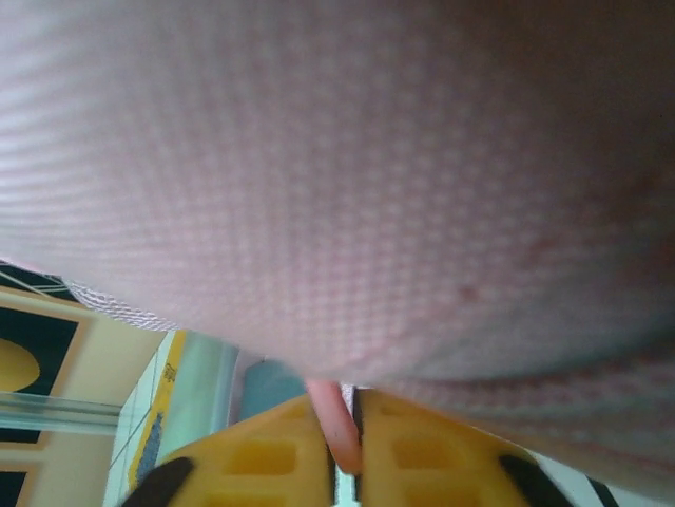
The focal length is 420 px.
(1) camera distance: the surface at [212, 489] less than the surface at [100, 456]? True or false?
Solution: True
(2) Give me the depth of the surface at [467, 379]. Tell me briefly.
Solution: The surface at [467, 379] sits about 6.0 cm away.
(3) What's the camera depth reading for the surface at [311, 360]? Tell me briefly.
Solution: The depth is 6.7 cm.
